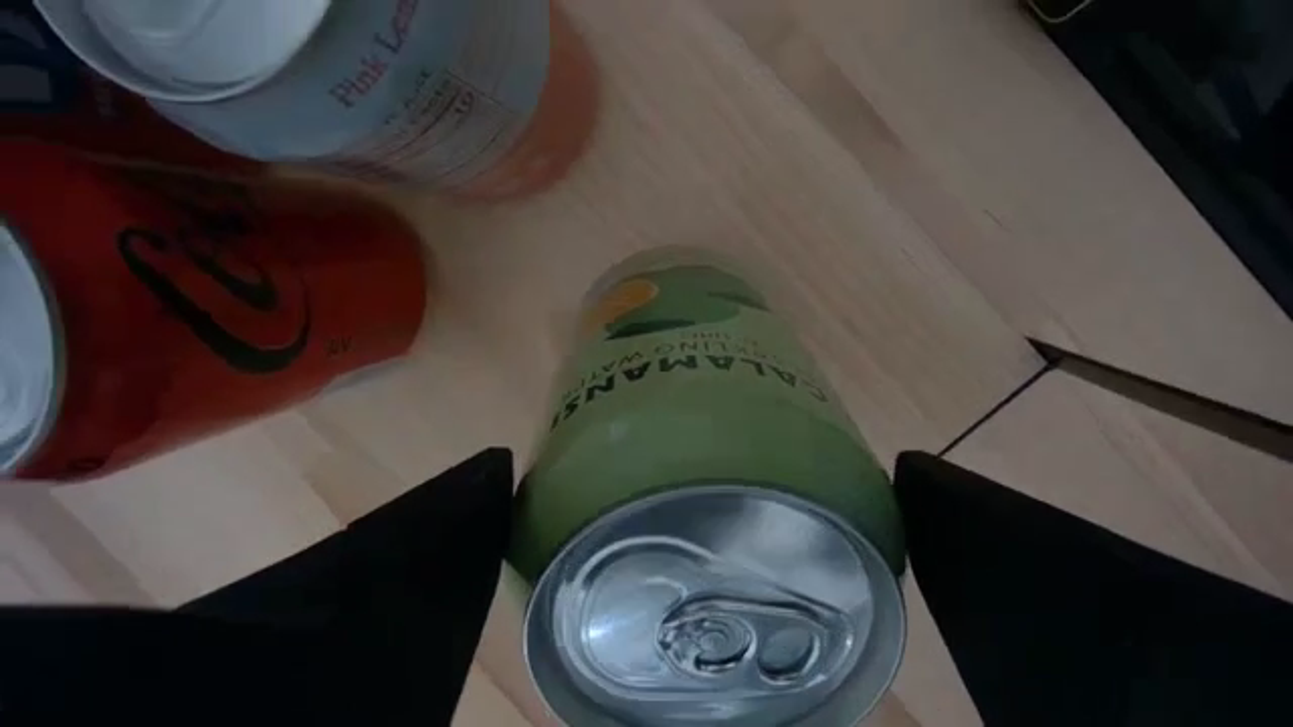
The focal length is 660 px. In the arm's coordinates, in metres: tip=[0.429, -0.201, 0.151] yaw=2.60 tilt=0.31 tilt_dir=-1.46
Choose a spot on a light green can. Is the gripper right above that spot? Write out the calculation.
Light green can: at (698, 412)
Going straight down, the gripper lands at: (711, 483)
Gap right in the image: about -0.001 m
Gap up in the image: about 0.015 m
Image right, in the arm's axes = (cos(yaw), sin(yaw)) = (cos(2.60), sin(2.60)) = (-0.857, 0.516)
Image up, in the arm's axes = (-sin(yaw), cos(yaw)) = (-0.516, -0.857)
Move = gap right * image right + gap up * image up = -0.001 * (-0.857, 0.516) + 0.015 * (-0.516, -0.857) = (-0.007, -0.013) m
New position = tip + move = (0.429, -0.201) + (-0.007, -0.013) = (0.422, -0.214) m
Distance to move = sqrt((-0.007)^2 + (-0.013)^2) = 0.015 m
Lined up (within 0.02 m)? 0.015 < 0.02, so yes
